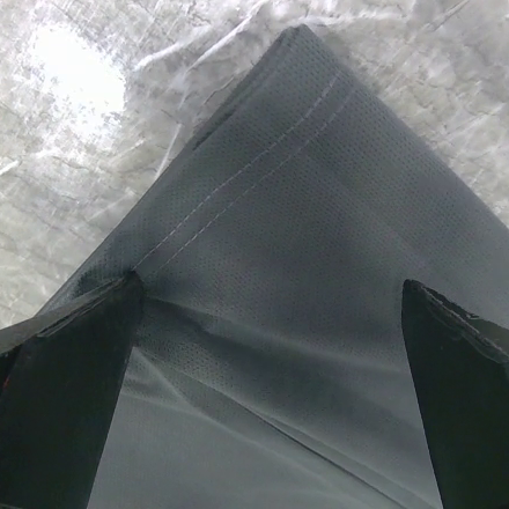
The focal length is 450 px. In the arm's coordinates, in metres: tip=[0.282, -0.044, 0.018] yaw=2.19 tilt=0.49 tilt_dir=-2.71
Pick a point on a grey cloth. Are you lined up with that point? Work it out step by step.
Grey cloth: pixel (274, 243)
Where the gripper would land: (267, 272)
Gap right in the picture ~ 0.002 m
Gap up in the picture ~ 0.011 m
Picture right, in the arm's axes = (cos(yaw), sin(yaw)) = (cos(2.19), sin(2.19)) = (-0.580, 0.814)
Picture up, in the arm's axes = (-sin(yaw), cos(yaw)) = (-0.814, -0.580)
Move = gap right * picture right + gap up * picture up = 0.002 * (-0.580, 0.814) + 0.011 * (-0.814, -0.580) = (-0.010, -0.005) m
Goal = tip + move = (0.282, -0.044) + (-0.010, -0.005) = (0.272, -0.049) m
Length of the move = sqrt((-0.010)**2 + (-0.005)**2) = 0.011 m
Lined up (within 0.02 m)? 0.011 < 0.02, so yes
